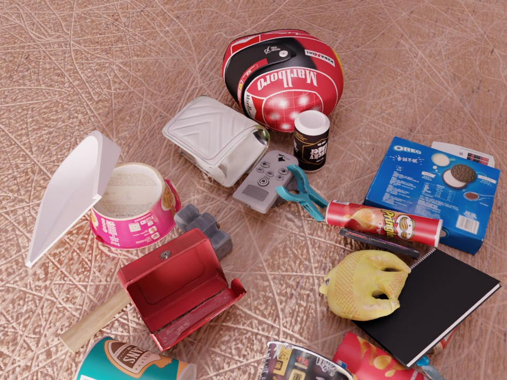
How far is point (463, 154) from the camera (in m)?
1.067
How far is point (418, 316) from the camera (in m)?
0.797
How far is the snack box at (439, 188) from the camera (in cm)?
99.5
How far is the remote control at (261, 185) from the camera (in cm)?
95.2
